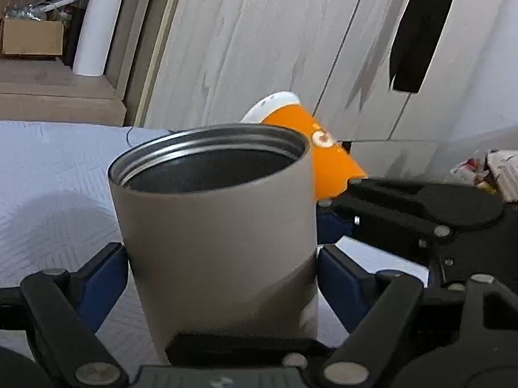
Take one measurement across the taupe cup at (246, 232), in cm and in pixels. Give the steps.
Physical span: about 6.0 cm
Edge pixels: (125, 247), (315, 225)
Span in pixels = sqrt((315 - 125)^2 + (247 - 225)^2) = 191 px
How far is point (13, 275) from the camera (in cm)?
21.7
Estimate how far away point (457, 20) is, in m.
1.009
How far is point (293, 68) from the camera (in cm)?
78.7
